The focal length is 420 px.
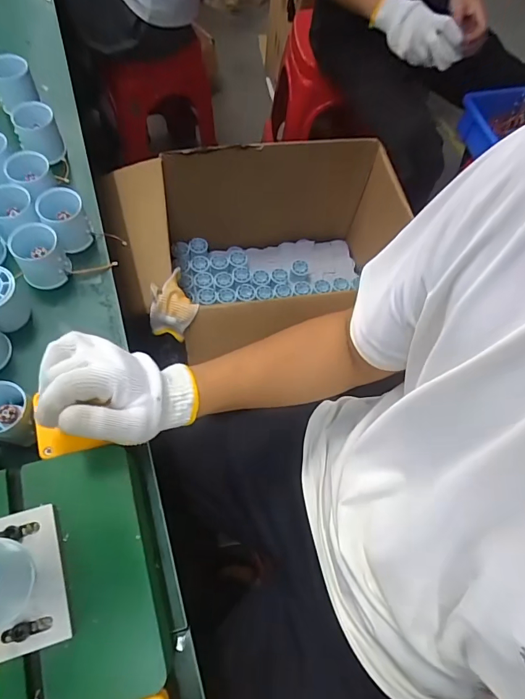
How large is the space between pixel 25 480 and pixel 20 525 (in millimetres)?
39

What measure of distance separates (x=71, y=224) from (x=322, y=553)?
498 millimetres

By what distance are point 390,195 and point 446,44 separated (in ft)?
1.27

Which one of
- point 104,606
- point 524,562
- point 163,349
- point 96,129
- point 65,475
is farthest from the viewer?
point 96,129

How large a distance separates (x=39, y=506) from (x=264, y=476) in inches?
13.02

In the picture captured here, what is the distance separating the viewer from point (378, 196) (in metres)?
1.32

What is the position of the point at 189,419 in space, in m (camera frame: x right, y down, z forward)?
(-0.075, 0.073, 0.410)

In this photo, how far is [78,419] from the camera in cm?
30.6

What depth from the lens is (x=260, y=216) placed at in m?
1.32

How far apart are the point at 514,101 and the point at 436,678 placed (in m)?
1.31

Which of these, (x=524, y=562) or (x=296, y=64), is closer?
(x=524, y=562)

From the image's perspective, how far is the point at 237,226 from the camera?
132.6cm

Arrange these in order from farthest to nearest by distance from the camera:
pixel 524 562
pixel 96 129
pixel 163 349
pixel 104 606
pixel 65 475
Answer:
pixel 96 129, pixel 163 349, pixel 65 475, pixel 104 606, pixel 524 562

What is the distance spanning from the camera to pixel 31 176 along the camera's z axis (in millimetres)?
527

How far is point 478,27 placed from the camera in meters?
0.99

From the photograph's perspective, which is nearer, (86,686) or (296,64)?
(86,686)

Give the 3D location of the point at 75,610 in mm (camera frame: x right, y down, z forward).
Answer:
(-142, 198, 289)

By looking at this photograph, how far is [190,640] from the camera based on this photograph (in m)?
0.35

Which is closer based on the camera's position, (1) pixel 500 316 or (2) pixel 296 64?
(1) pixel 500 316

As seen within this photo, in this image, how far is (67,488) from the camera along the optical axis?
327mm

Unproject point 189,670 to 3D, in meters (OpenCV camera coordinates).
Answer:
(-0.064, 0.281, 0.334)

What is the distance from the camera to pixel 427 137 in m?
1.05

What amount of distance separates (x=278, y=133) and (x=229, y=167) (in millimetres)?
946
